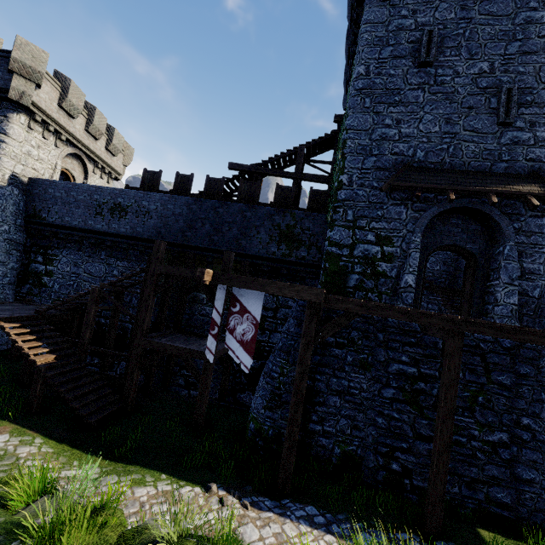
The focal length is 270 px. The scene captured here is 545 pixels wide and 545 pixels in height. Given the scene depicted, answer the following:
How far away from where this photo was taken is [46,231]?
15.8 m

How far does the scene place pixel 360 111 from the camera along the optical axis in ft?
38.2

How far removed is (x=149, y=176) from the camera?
16203 millimetres

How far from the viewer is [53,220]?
1562 cm

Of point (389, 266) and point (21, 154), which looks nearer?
point (389, 266)

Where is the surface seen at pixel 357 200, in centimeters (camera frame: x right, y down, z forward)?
(351, -298, 1127)

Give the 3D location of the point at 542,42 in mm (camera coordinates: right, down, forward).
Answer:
(10333, -8803, 10414)

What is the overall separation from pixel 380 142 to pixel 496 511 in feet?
43.3

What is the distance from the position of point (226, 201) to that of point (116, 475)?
1254cm

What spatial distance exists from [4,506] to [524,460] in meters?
13.5

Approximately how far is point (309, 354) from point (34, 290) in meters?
16.9

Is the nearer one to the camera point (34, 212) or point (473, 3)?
point (473, 3)

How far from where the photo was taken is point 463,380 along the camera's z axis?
9297mm

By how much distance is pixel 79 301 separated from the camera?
1329cm

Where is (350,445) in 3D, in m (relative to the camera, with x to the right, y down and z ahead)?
(2.66, 5.91, 9.29)

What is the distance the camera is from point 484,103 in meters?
10.6

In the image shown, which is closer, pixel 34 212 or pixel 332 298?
pixel 332 298

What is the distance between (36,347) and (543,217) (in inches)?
820

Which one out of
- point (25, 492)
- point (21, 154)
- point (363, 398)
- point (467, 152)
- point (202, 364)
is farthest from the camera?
point (21, 154)

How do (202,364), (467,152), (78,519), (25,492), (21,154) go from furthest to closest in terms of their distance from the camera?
(21,154), (202,364), (467,152), (25,492), (78,519)

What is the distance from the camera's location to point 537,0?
418 inches

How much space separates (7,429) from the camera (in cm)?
853

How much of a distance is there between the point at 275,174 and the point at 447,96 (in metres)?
8.33
